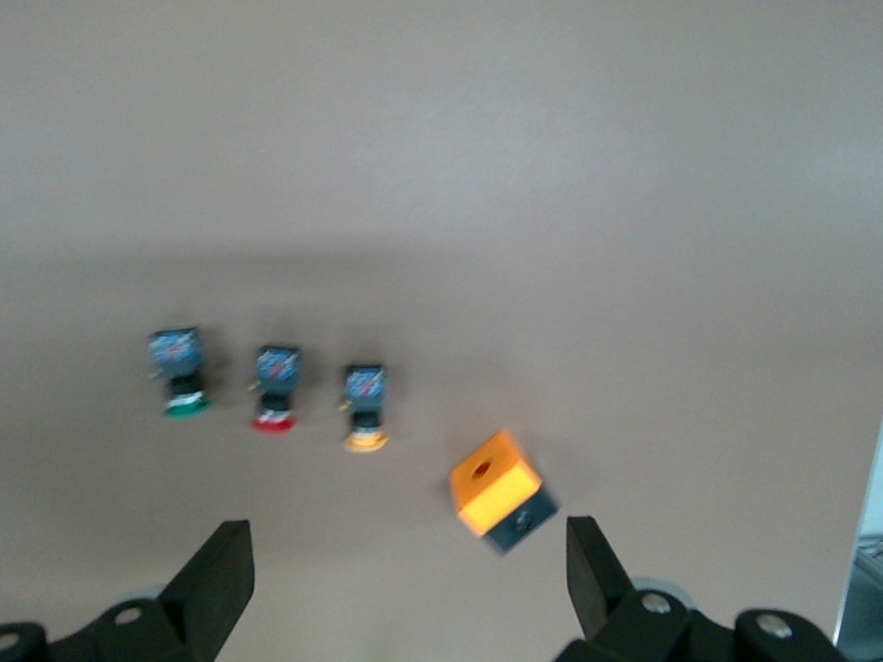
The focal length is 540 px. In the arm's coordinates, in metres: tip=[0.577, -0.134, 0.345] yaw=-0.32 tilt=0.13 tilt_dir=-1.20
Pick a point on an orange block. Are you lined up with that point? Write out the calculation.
Orange block: at (494, 479)
Spot straight below the gripper: (397, 315)
Gap right in the picture ~ 0.084 m
Gap up in the picture ~ -0.143 m
Picture right, in the arm's axes = (cos(yaw), sin(yaw)) = (cos(-0.32), sin(-0.32)) = (0.949, -0.315)
Picture up, in the arm's axes = (-sin(yaw), cos(yaw)) = (0.315, 0.949)
Move = gap right * picture right + gap up * picture up = 0.084 * (0.949, -0.315) + (-0.143) * (0.315, 0.949) = (0.035, -0.162) m
Goal = tip + move = (0.577, -0.134) + (0.035, -0.162) = (0.612, -0.296) m
Distance to move = sqrt(0.035**2 + (-0.162)**2) = 0.166 m
Lined up (within 0.02 m)? 0.166 >= 0.02, so no
